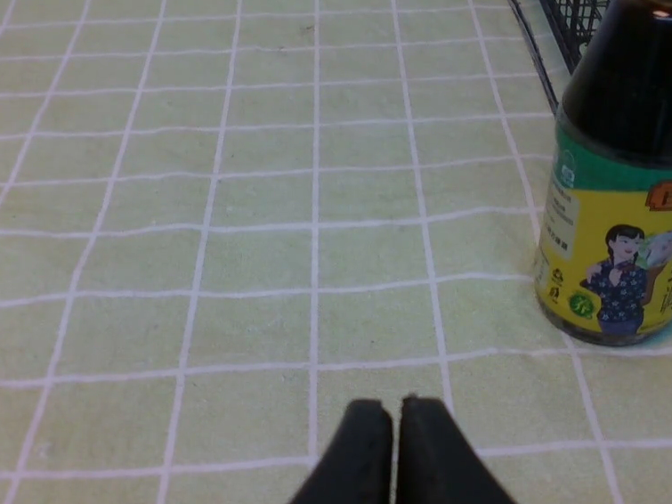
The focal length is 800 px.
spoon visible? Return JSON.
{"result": false}
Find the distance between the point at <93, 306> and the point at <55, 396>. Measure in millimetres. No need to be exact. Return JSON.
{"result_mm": 43}
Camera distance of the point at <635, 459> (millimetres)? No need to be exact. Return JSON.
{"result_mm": 258}
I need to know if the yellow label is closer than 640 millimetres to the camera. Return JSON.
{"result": true}
